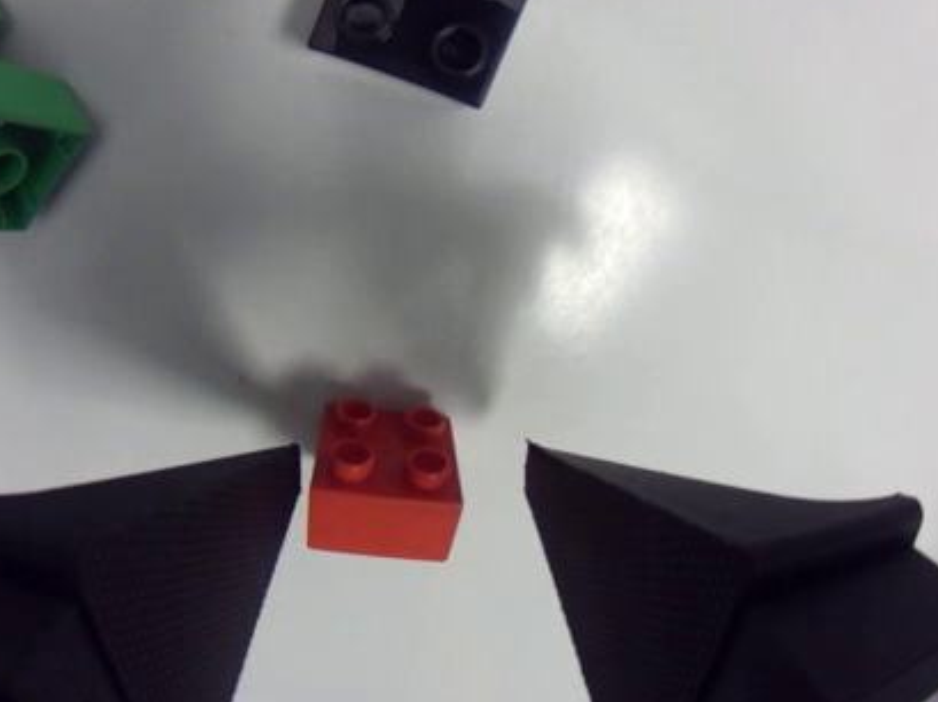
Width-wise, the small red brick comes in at 3.0 centimeters.
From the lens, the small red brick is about 10.3 centimeters away.
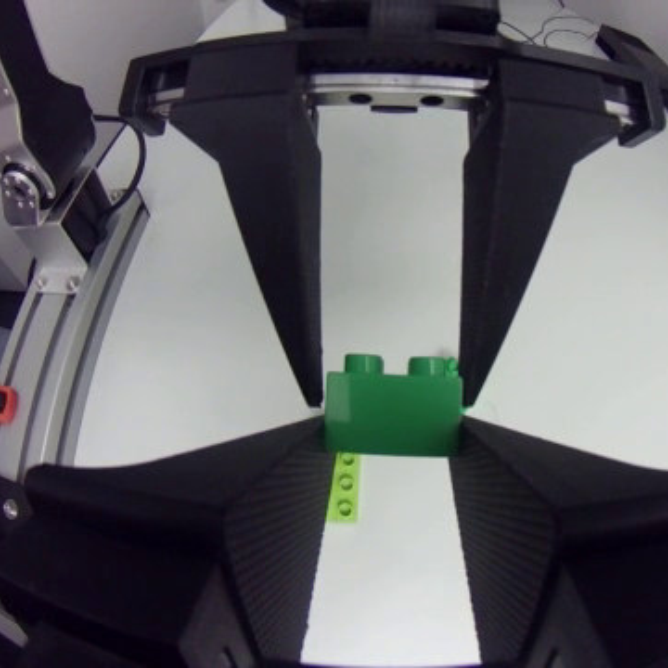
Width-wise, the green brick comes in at 1.9 centimeters.
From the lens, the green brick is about 9.5 centimeters away.
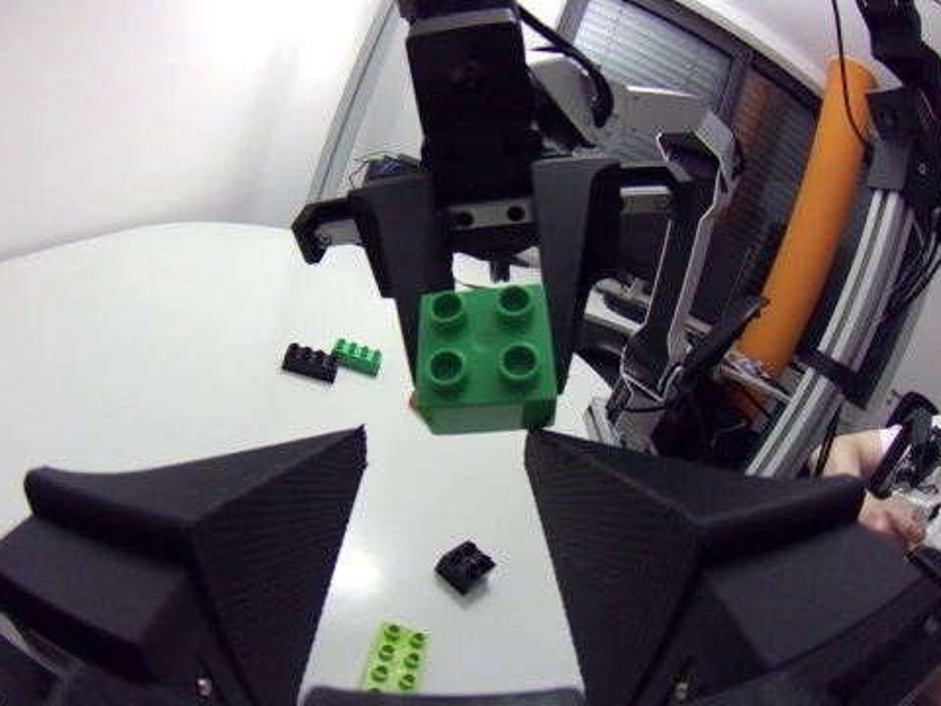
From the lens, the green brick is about 9.9 centimeters away.
